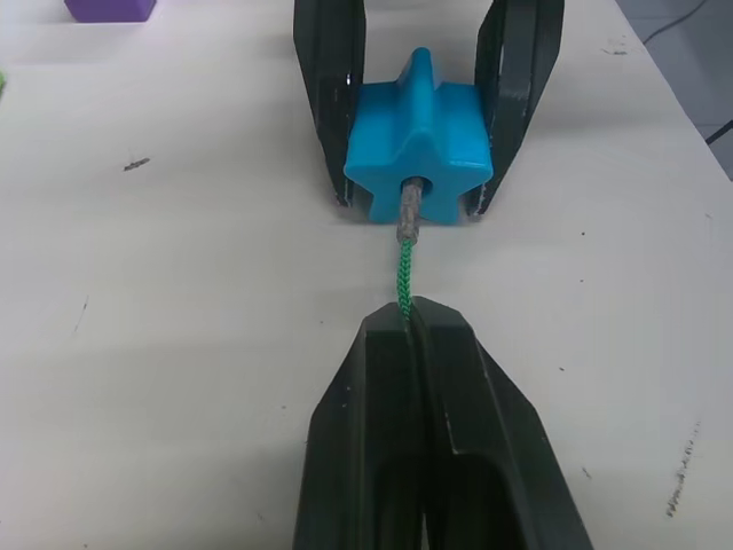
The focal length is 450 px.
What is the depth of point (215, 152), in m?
0.132
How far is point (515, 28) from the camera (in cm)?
9.9
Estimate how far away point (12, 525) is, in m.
0.084
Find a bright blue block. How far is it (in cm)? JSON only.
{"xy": [417, 133], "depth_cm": 9.2}
